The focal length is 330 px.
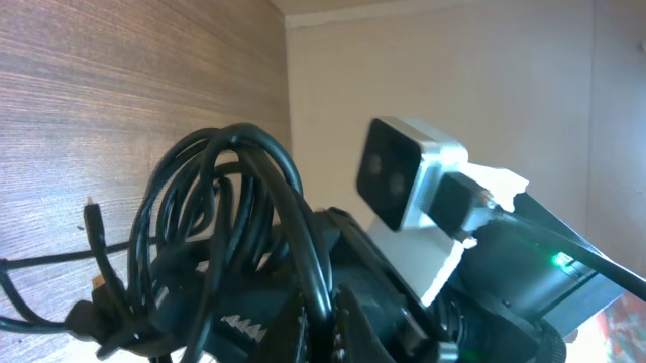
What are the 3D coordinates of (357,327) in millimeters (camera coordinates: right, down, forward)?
(7, 29, 66)

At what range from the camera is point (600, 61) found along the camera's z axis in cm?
65.3

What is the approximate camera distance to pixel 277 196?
0.10m

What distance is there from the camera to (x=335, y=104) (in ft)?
2.61

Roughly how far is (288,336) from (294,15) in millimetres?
845

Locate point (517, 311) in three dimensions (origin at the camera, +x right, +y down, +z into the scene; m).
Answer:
(0.107, 0.071, 0.179)

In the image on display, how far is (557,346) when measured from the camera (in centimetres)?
18.0

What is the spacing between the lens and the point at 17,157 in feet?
0.83

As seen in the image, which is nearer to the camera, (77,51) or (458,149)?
(458,149)

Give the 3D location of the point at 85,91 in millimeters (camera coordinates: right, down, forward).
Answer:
(-225, -86, 306)

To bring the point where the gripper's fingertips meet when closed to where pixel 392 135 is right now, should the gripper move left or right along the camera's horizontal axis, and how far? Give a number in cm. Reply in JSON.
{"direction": "right", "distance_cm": 3.0}

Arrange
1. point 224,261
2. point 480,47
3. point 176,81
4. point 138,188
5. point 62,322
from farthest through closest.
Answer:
point 480,47 > point 176,81 > point 138,188 > point 62,322 > point 224,261

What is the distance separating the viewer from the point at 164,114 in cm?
40.4

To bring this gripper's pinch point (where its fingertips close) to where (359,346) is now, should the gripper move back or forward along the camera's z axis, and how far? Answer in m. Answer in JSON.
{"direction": "back", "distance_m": 0.036}

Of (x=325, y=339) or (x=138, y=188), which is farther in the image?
(x=138, y=188)

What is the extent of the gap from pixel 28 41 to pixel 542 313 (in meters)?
0.41

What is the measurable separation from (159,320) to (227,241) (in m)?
0.04

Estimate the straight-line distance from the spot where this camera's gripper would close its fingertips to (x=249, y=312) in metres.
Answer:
0.04

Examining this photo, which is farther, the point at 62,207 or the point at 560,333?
the point at 62,207

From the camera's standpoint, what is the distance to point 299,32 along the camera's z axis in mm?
793

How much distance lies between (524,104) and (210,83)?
636mm

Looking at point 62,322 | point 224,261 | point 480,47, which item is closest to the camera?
point 224,261

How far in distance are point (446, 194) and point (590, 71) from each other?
0.76 m

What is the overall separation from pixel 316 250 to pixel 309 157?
74.6 centimetres

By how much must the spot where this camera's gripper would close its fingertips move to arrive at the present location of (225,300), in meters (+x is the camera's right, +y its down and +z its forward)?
(-0.033, 0.008, 0.018)

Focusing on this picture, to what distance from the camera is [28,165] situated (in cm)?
26.1

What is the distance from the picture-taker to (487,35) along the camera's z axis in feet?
2.29
